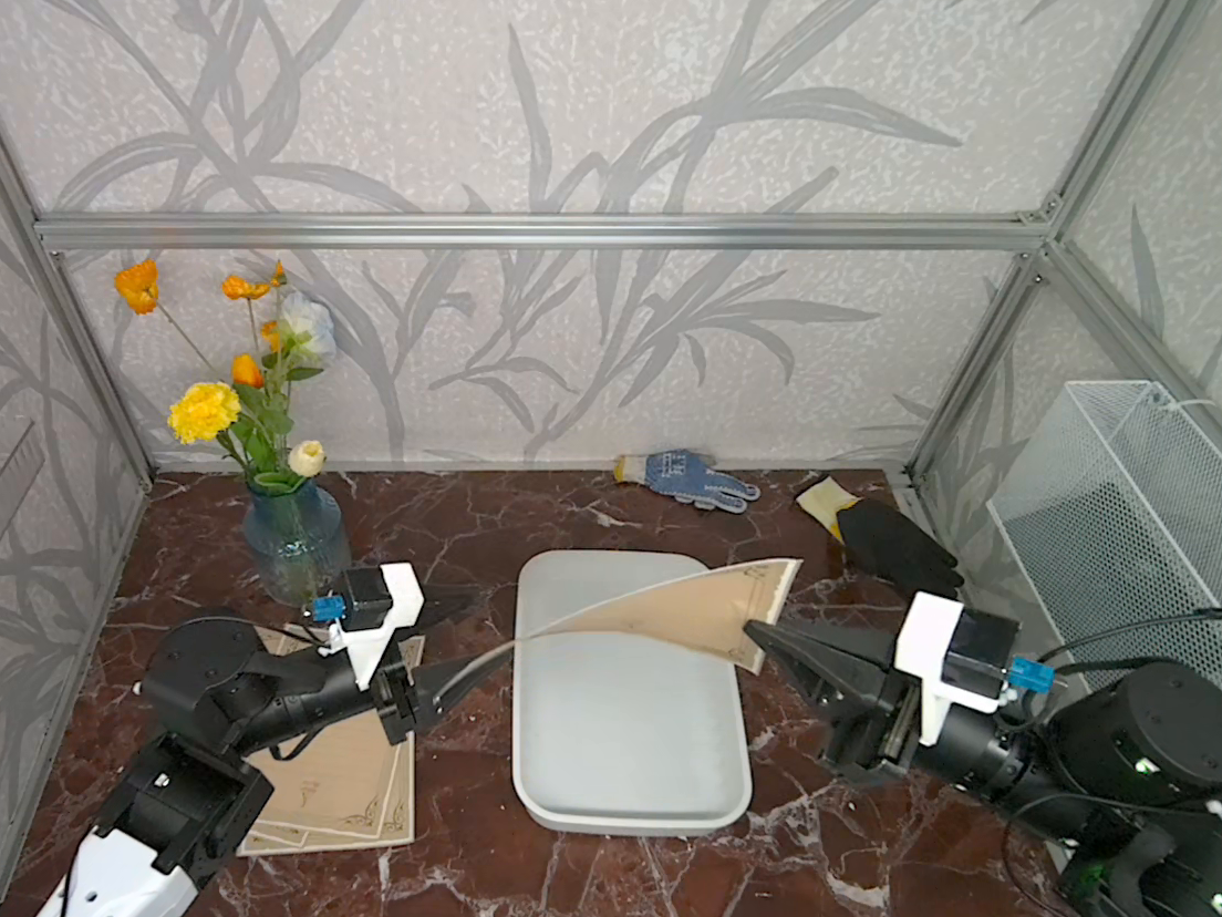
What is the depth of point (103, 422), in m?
1.15
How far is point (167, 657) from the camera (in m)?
0.48
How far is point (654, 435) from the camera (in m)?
1.24
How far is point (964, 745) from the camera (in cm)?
43.8
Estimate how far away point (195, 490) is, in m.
1.22
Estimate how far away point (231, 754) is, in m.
0.51
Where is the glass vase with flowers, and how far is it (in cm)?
(298, 545), 99.4 cm
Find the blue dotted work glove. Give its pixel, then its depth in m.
(684, 475), 1.206 m
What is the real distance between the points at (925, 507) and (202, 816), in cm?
114.4
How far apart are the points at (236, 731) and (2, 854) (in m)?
0.62
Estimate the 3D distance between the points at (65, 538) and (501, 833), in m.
0.69
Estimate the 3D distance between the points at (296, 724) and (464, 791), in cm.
40.9
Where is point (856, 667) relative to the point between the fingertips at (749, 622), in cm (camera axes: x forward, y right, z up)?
-3.9, 4.6, -2.0
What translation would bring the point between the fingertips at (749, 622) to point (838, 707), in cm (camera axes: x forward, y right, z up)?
-1.3, 4.8, -4.8
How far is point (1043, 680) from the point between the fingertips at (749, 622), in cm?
15.3
